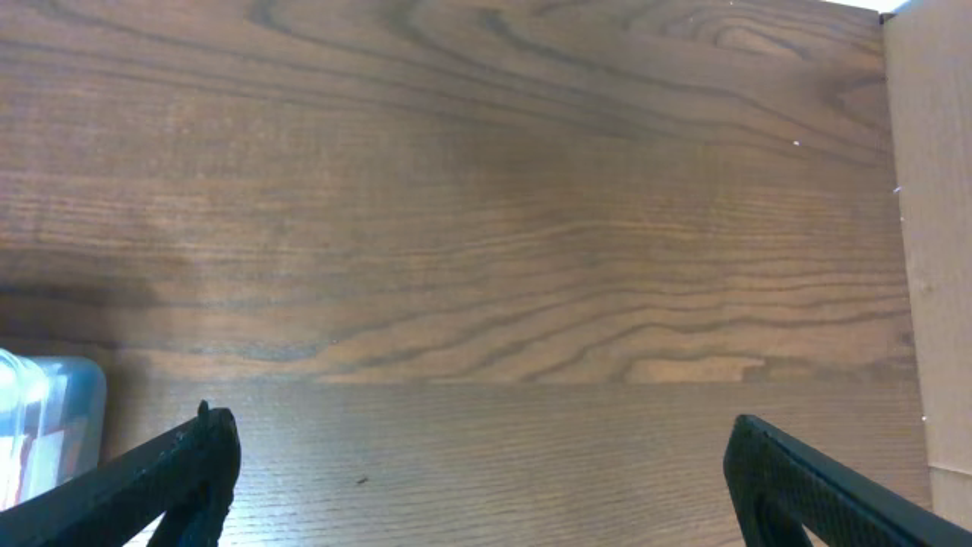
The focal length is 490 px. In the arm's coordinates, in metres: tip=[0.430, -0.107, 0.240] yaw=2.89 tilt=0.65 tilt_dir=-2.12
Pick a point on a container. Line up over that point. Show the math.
Container: at (52, 386)
Spot straight below the gripper: (404, 389)
Gap right in the image ≈ -0.179 m
Gap up in the image ≈ 0.006 m
Image right, in the arm's axes = (cos(yaw), sin(yaw)) = (cos(2.89), sin(2.89)) = (-0.969, 0.249)
Image up, in the arm's axes = (-sin(yaw), cos(yaw)) = (-0.249, -0.969)
Move = gap right × image right + gap up × image up = -0.179 × (-0.969, 0.249) + 0.006 × (-0.249, -0.969) = (0.172, -0.050) m
Target = tip + move = (0.430, -0.107) + (0.172, -0.050) = (0.602, -0.157) m
Distance to move = √(0.172² + (-0.050)²) = 0.179 m
Lined up already (within 0.02 m)? 0.179 ≥ 0.02, so no
